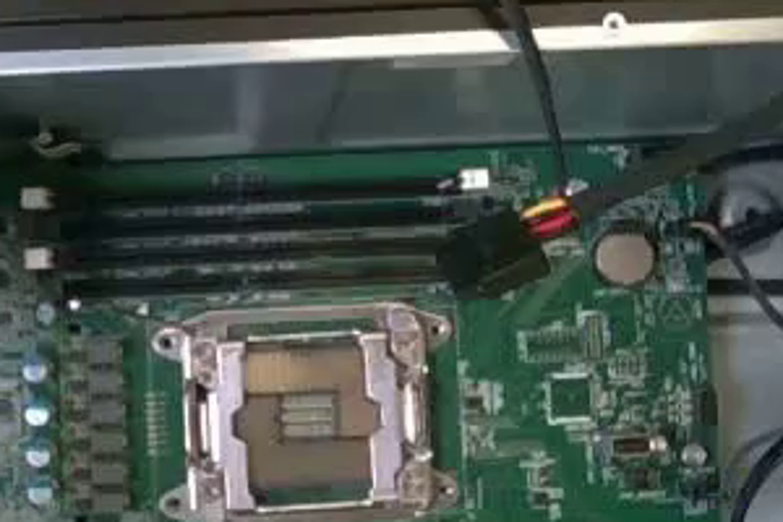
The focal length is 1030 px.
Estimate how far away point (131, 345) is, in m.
0.36
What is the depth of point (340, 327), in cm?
35.8
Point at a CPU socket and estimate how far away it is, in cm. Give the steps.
Location: (309, 437)
Edge pixels: (186, 422), (429, 414)
Size in the image = √((429 − 186)² + (422 − 414)²) = 243 px
Actual size ≈ 8.4 cm
Depth = focal length × actual size / size in the image = 1030 × 8.4 / 243 = 35.6 cm
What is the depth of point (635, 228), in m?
0.36
